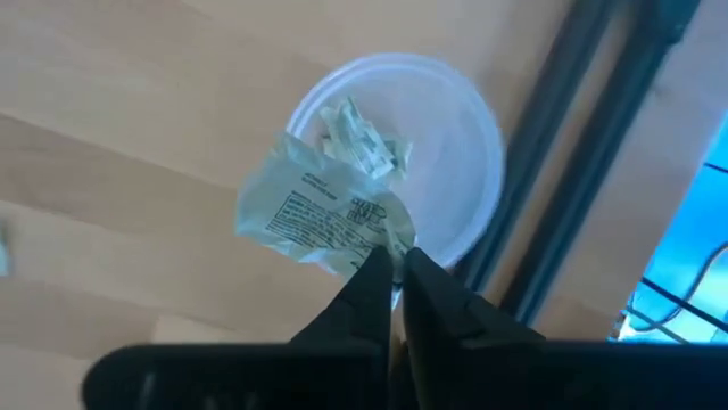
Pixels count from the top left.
For this image, determine the depth of pixel (107, 99). Answer in cm. Answer: 21.4 centimeters
What's the depth of pixel (350, 57) in this frame, in cm? Answer: 23.3 centimeters
Find the depth of pixel (677, 93). Answer in cm. Answer: 27.4 centimeters
Given 20 centimeters, is pixel (557, 25) nearer the camera than that? Reply YES or NO. Answer: NO
Between pixel (516, 226) and pixel (96, 89), what's closest to the camera? Answer: Pixel (96, 89)
distance from pixel (350, 57) to pixel (107, 99), in cm? Answer: 14.6 centimeters
does pixel (79, 330) sit further than 10 centimeters away from the lens
Reply YES or NO. Answer: YES
